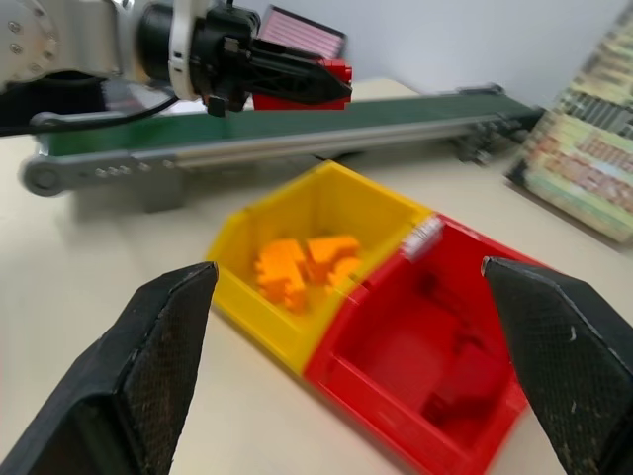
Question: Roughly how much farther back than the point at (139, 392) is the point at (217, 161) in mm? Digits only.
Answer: 363

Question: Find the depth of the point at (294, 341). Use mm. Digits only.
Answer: 265

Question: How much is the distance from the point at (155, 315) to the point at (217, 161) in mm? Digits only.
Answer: 376

